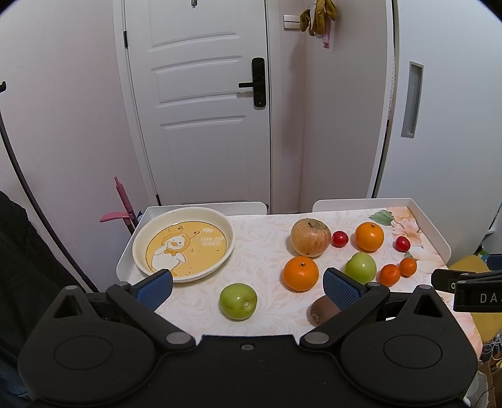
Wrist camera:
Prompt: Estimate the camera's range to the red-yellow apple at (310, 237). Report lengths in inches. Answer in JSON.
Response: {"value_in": 15.2}

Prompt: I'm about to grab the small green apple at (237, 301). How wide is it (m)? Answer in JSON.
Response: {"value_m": 0.055}

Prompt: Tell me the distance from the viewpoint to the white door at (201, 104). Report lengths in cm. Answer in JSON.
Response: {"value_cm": 114.9}

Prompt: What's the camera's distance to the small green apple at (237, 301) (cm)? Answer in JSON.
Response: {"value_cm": 30.7}

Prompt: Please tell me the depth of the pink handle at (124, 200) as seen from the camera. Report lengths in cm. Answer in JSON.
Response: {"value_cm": 60.1}

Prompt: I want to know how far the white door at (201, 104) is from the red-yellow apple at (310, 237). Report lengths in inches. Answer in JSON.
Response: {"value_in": 41.9}

